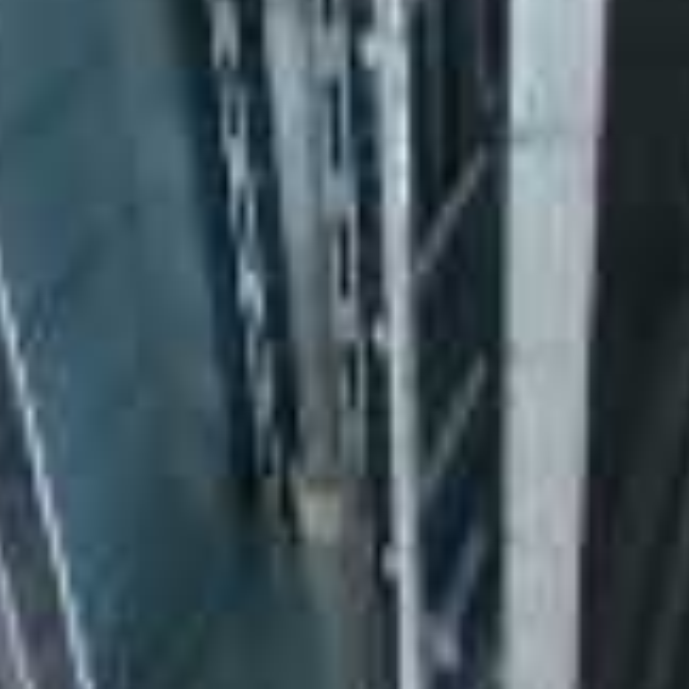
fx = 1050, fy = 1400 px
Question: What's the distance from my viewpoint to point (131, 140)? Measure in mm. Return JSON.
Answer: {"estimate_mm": 201}

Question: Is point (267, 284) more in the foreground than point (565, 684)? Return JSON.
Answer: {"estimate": false}

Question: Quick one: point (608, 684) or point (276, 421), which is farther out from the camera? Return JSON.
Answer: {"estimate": "point (276, 421)"}

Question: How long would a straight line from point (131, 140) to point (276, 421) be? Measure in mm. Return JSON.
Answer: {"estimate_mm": 71}

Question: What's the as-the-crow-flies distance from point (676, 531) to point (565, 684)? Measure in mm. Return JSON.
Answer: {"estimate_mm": 106}

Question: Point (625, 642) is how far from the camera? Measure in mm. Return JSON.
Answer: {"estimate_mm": 228}

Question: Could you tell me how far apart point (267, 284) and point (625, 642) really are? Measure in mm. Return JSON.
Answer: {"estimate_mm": 98}

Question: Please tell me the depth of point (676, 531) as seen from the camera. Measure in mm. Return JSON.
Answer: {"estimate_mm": 252}

